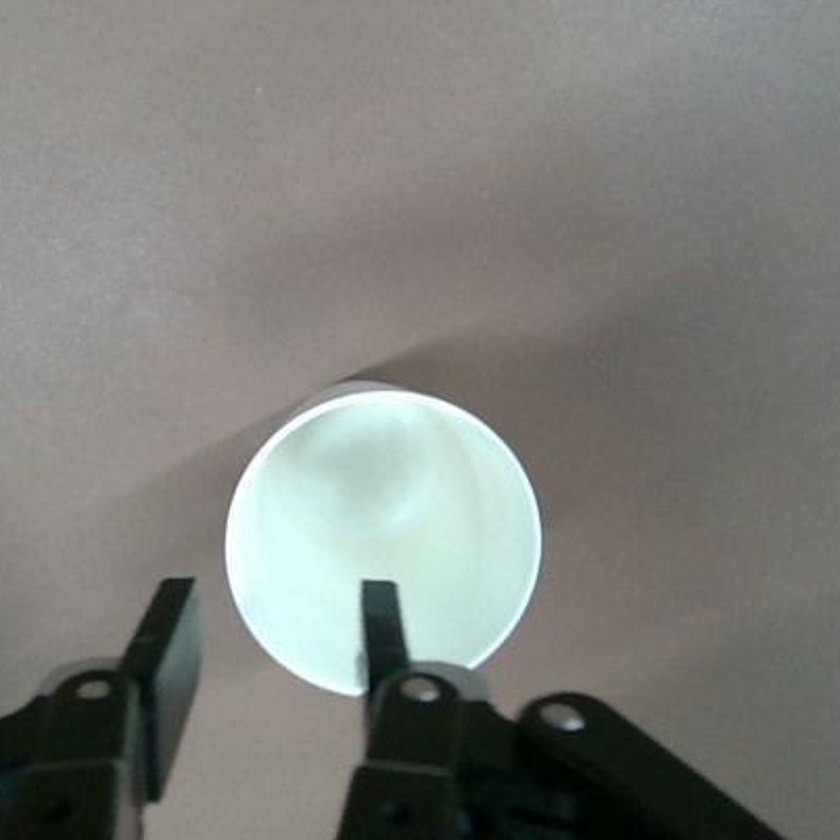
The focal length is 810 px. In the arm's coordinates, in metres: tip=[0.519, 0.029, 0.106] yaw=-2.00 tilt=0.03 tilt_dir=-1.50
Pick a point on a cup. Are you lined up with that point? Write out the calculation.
Cup: at (383, 483)
Going straight down, the gripper lands at: (287, 508)
Offset right in the picture ≈ 0.033 m
Offset up in the picture ≈ 0.007 m
Picture right, in the arm's axes = (cos(yaw), sin(yaw)) = (cos(-2.00), sin(-2.00)) = (-0.416, -0.909)
Picture up, in the arm's axes = (-sin(yaw), cos(yaw)) = (0.909, -0.416)
Move = offset right × picture right + offset up × picture up = 0.033 × (-0.416, -0.909) + 0.007 × (0.909, -0.416) = (-0.007, -0.033) m
New position = tip + move = (0.519, 0.029) + (-0.007, -0.033) = (0.512, -0.004) m
Length of the move = √((-0.007)² + (-0.033)²) = 0.034 m
Lined up (within 0.02 m)? 0.034 ≥ 0.02, so no
